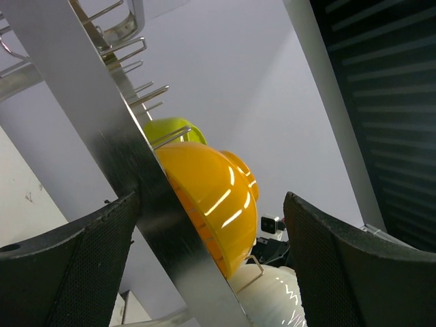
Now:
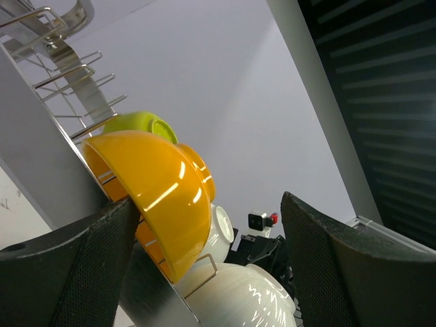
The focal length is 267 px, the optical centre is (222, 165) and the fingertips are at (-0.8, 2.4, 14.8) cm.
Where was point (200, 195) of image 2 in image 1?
[249, 200]
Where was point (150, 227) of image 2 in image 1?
[211, 230]
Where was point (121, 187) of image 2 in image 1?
[183, 194]
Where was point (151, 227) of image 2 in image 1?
[212, 230]
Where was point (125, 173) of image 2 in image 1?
[187, 181]
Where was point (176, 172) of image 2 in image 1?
[228, 178]
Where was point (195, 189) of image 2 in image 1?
[245, 194]
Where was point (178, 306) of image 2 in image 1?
[229, 300]
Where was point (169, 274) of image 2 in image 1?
[225, 271]
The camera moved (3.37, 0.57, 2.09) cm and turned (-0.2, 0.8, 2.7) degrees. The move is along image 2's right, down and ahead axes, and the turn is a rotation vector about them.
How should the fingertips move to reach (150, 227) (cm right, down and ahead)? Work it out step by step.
Same point in image 1: (211, 230)
Lens distortion: small
Corrected for the turn = (211, 230) rotated by (0.2, -0.8, -2.7) degrees = (210, 230)
Shift in x = 210 − 150 = 60 px
Pixels from centre = 210 − 222 = -12 px
Depth = (focal length × move right − pixels from centre × move ahead) / shift = (267 × 3.37 − (-12) × 2.09) / 60 = (899.79 − (-25.08)) / 60 = 924.87 / 60 = 15.4 cm
Right of the camera = (x − centre x) × depth / focal length = (150 − 222) × 15.4 / 267 = -4.2 cm
Down from the camera = (y − centre y) × depth / focal length = (227 − 165) × 15.4 / 267 = 3.6 cm
From the fingertips = (right, down, depth) − fingertips = (-4.2, 3.6, 15.4) − (-0.8, 2.4, 14.8) = (-3.4, 1.2, 0.6) cm
Between the fingers? maybe
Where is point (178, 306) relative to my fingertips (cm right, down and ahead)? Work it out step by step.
Same point in image 1: (229, 300)
Lens distortion: small
Corrected for the turn = (229, 300) rotated by (0.2, -0.8, -2.7) degrees = (232, 298)
Shift in x = 232 − 178 = 54 px
Pixels from centre = 232 − 222 = 10 px
Depth = (focal length × move right − pixels from centre × move ahead) / shift = (267 × 3.37 − 10 × 2.09) / 54 = (899.79 − 20.9) / 54 = 878.89 / 54 = 16.3 cm
Right of the camera = (x − centre x) × depth / focal length = (178 − 222) × 16.3 / 267 = -2.7 cm
Down from the camera = (y − centre y) × depth / focal length = (306 − 165) × 16.3 / 267 = 8.6 cm
From the fingertips = (right, down, depth) − fingertips = (-2.7, 8.6, 16.3) − (-0.8, 2.4, 14.8) = (-1.9, 6.2, 1.5) cm
Between the fingers? no
